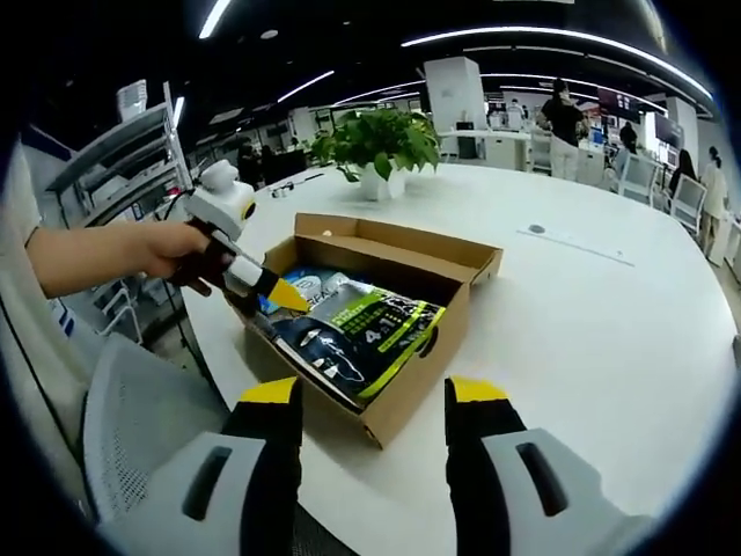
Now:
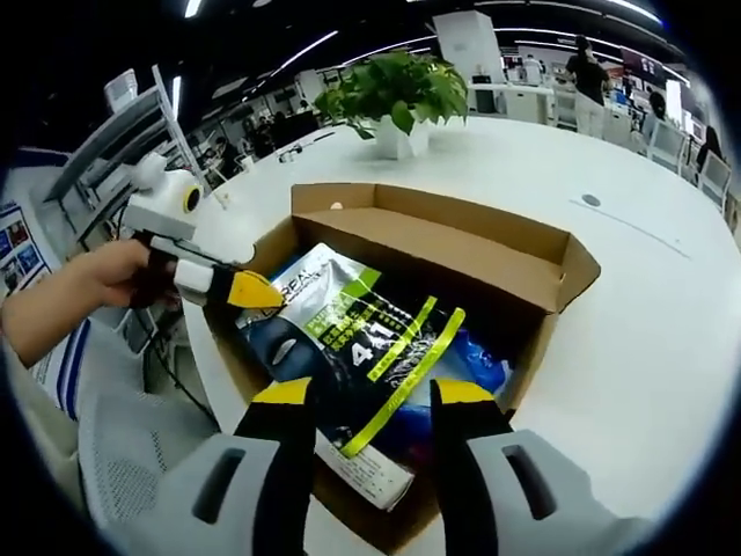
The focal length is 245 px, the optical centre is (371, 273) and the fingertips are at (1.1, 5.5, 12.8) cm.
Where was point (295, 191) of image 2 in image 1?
[298, 218]
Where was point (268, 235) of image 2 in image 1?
[275, 248]
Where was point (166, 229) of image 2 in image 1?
[226, 227]
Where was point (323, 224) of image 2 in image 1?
[320, 241]
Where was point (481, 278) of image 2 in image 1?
[424, 268]
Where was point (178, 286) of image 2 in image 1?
[228, 275]
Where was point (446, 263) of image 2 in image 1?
[400, 262]
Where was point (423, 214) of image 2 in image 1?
[391, 242]
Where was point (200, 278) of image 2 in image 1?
[251, 274]
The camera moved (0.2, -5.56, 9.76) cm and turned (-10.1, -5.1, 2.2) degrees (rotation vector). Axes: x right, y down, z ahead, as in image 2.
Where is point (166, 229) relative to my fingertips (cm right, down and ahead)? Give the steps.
Same point in image 1: (226, 227)
Lens distortion: too large to triangulate
Depth by eye ≈ 15.6 cm
Right of the camera ≈ -18.1 cm
Down from the camera ≈ -3.9 cm
Offset = (right, down, depth) − fingertips = (-18.1, -3.9, 15.6) − (1.1, 5.5, 12.8) = (-19.2, -9.4, 2.8) cm
Between the fingers? no
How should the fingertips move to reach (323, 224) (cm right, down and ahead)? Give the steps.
Same point in image 1: (320, 241)
Lens distortion: small
With the camera's turn undone = (320, 241) rotated by (10.1, 5.1, -2.2) degrees = (339, 198)
Shift in y = 198 − 224 = -26 px
Pixels from centre = 198 − 273 = -75 px
Depth = (focal length × move down − pixels from centre × move ahead) ÷ shift = (245 × (-5.56) − (-75) × 9.76) ÷ (-26) = (-1362.2 − (-732)) ÷ (-26) = -630.2 ÷ (-26) = 24.2 cm
Right of the camera ≈ -4.9 cm
Down from the camera ≈ -5.1 cm
Offset = (right, down, depth) − fingertips = (-4.9, -5.1, 24.2) − (1.1, 5.5, 12.8) = (-6.0, -10.6, 11.4) cm
Between the fingers? no
